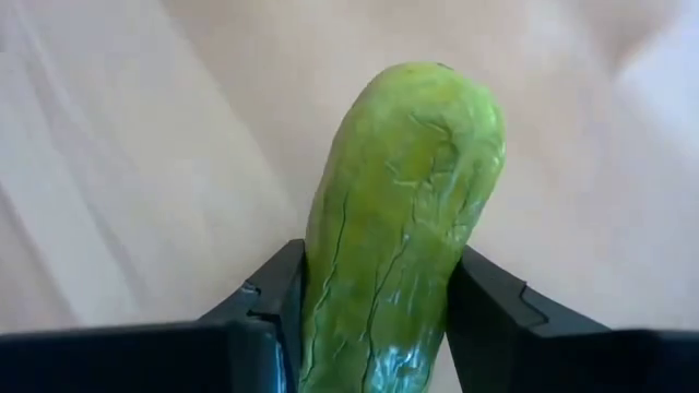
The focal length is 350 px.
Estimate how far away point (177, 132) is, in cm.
14.2
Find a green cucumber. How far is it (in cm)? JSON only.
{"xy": [399, 218], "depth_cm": 7.9}
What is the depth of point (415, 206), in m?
0.078
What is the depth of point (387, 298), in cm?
8.2
